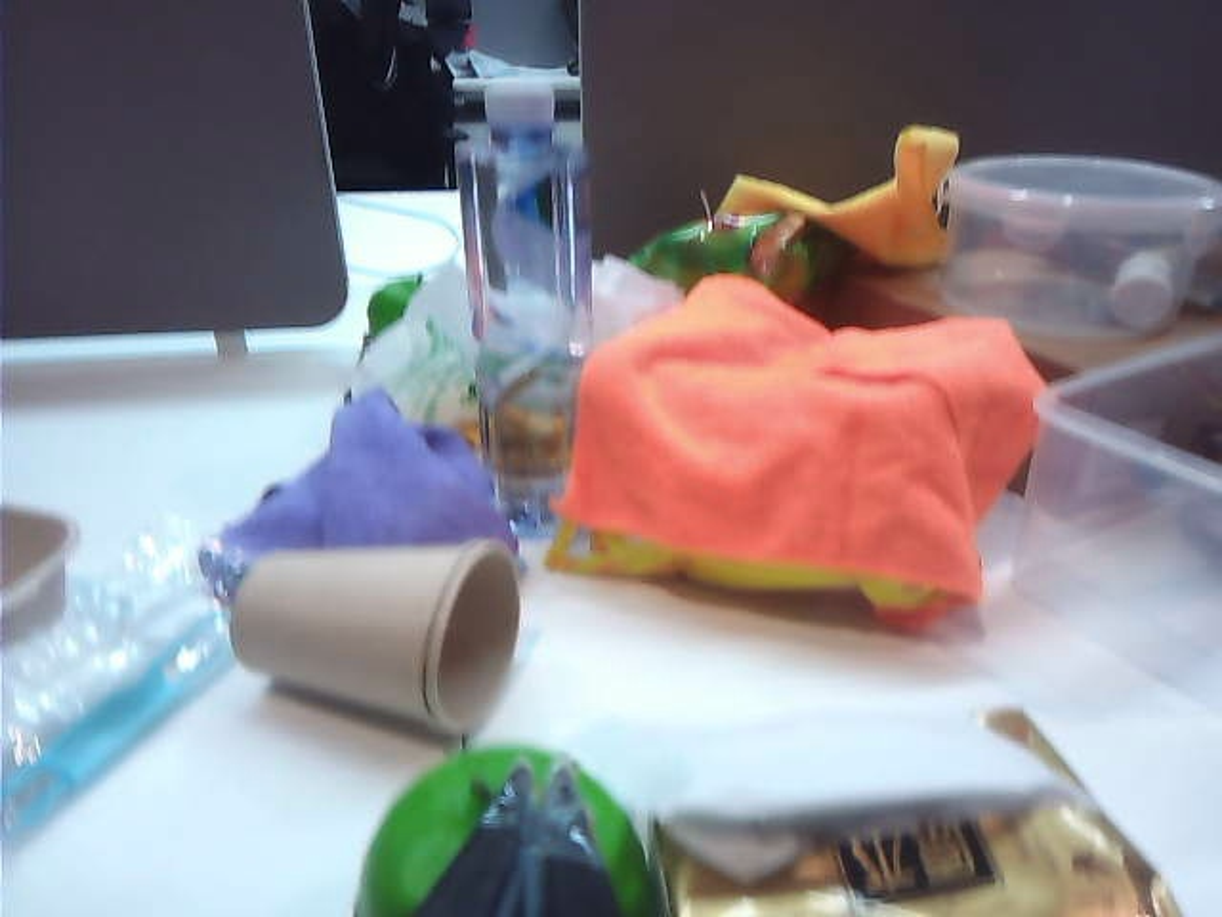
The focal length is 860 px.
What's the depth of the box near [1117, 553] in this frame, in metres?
0.362 m
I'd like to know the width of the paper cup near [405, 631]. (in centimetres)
6.0 cm
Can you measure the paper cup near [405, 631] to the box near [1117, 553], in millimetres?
289 mm
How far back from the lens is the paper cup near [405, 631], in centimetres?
29.0 cm
